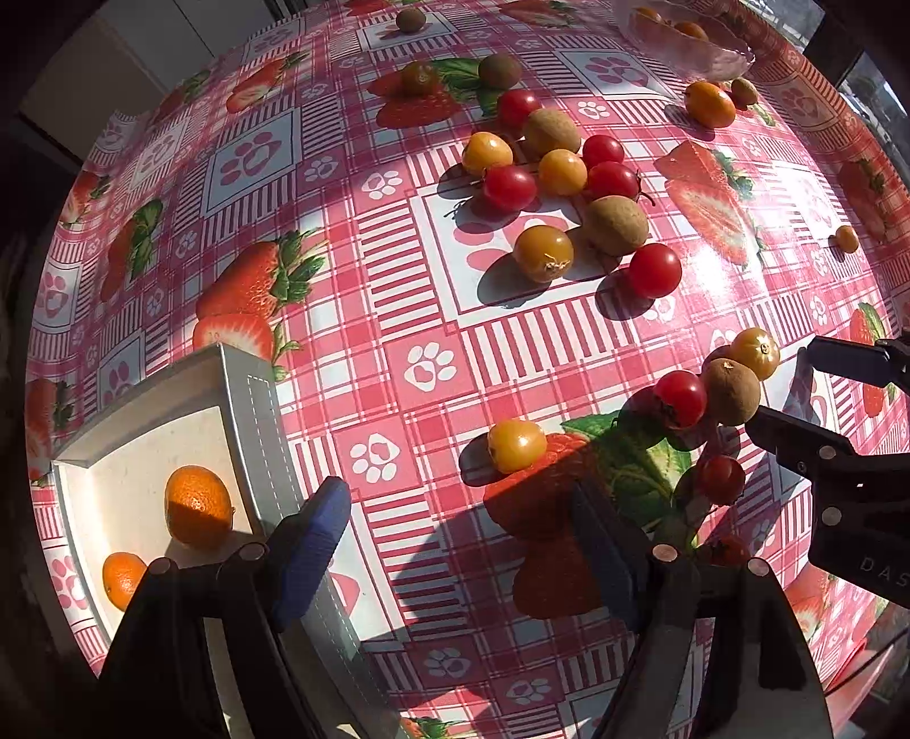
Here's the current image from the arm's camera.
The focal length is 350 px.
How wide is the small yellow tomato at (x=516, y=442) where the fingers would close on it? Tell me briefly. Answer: 0.8 inches or so.
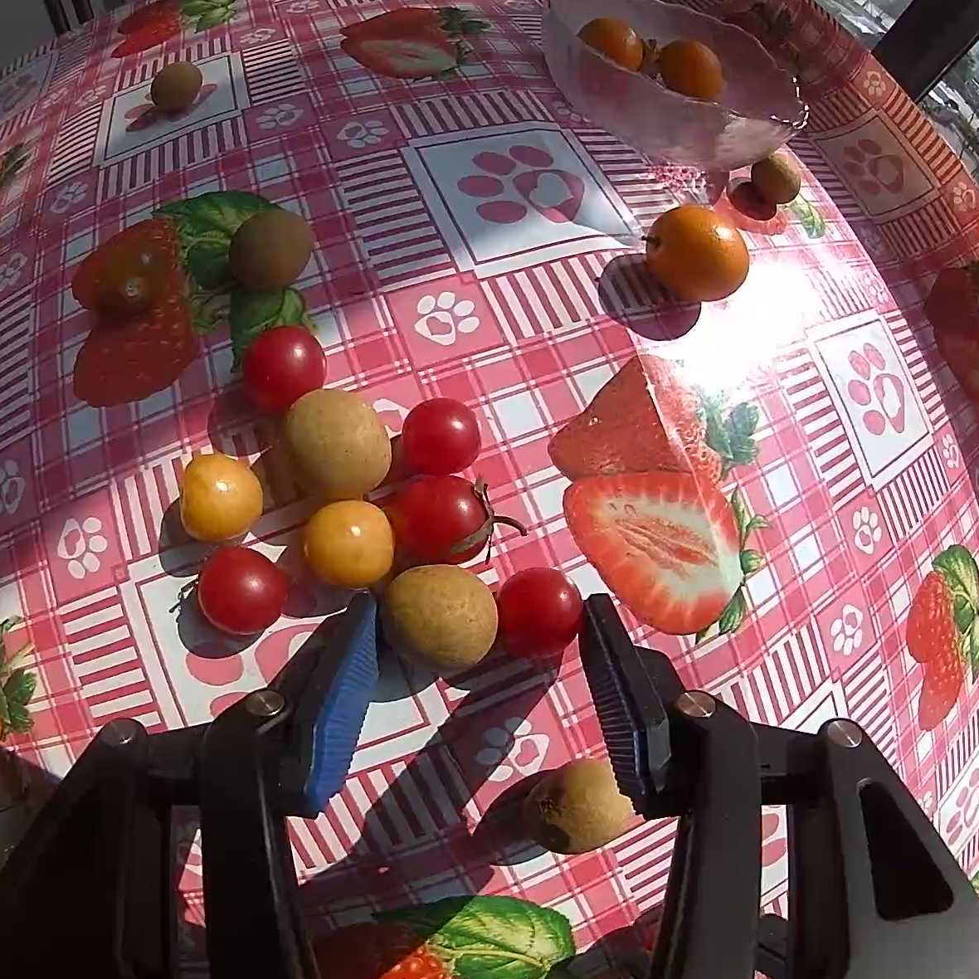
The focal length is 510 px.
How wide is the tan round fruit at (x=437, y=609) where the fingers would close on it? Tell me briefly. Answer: 1.0 inches or so.
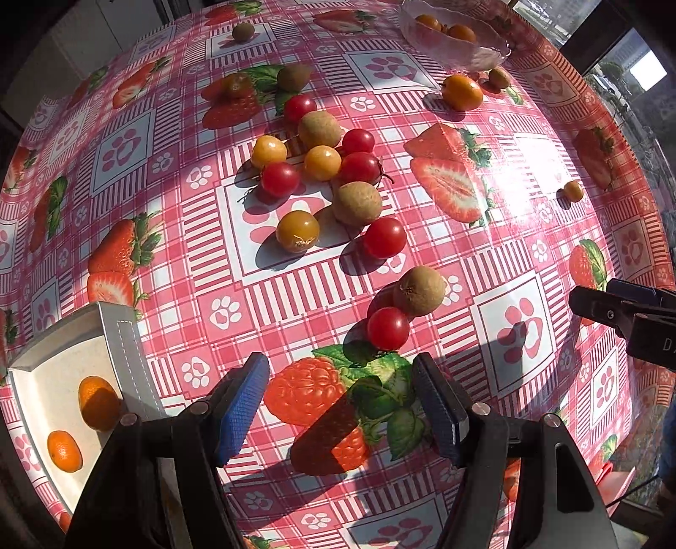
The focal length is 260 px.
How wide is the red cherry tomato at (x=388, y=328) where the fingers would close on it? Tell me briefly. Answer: 0.9 inches or so.
